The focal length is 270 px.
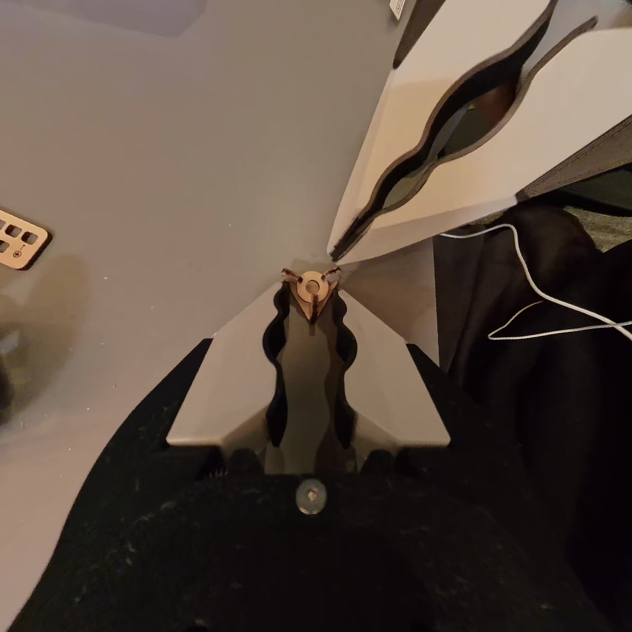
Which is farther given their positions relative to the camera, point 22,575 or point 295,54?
point 295,54

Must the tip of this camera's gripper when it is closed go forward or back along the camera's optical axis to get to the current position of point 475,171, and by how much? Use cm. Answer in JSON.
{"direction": "back", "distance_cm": 7.0}

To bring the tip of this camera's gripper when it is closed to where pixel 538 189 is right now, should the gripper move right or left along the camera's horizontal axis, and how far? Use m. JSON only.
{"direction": "right", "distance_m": 0.065}

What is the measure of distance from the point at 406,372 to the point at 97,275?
16.3 centimetres

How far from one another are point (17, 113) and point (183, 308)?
0.159m

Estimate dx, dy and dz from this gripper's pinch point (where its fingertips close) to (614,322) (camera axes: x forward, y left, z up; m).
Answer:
(0.011, -0.184, -0.018)

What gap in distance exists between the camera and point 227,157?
0.168 meters

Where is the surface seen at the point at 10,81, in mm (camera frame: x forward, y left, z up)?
(163, 188, 144)

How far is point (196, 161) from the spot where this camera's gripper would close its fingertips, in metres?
0.111

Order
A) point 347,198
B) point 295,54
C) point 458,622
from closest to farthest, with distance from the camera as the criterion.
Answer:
point 458,622, point 347,198, point 295,54

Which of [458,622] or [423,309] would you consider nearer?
[458,622]

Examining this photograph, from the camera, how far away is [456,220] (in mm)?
89

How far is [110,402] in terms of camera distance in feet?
0.428

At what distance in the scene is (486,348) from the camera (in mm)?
220

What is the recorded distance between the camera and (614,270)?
0.191 m

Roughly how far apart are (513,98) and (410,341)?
0.116 meters

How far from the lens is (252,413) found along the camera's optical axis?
69 millimetres

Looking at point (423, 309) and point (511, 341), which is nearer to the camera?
point (423, 309)

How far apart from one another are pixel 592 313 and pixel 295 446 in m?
0.208

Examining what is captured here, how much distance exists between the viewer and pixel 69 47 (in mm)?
173

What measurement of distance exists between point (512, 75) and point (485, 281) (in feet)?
0.635

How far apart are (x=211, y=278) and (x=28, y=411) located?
0.105m

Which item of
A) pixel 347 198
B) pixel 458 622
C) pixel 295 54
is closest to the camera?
pixel 458 622

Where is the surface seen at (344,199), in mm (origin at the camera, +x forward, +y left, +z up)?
(106, -11, 46)

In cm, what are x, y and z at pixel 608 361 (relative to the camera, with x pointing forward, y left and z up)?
(15.9, -17.6, -2.8)

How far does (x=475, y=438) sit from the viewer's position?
0.064 metres

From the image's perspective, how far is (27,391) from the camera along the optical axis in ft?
0.419
